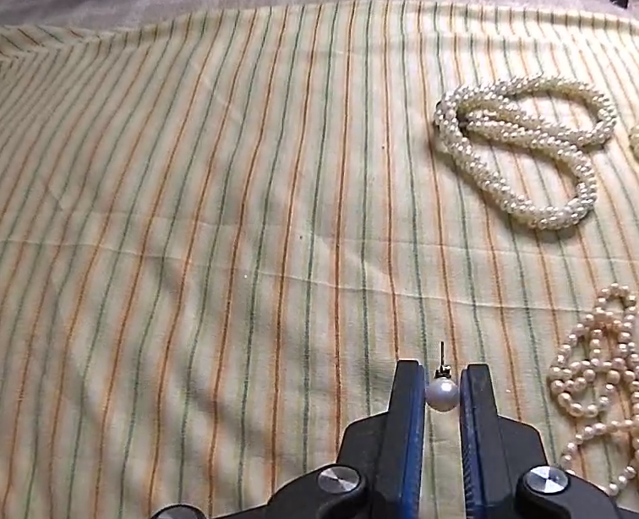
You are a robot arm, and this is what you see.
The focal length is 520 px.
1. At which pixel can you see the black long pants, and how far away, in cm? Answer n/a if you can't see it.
n/a
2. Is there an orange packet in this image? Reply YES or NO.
NO.
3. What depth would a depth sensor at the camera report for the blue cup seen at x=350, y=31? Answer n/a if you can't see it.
n/a
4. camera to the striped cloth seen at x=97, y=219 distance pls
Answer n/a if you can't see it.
19.2 centimetres.
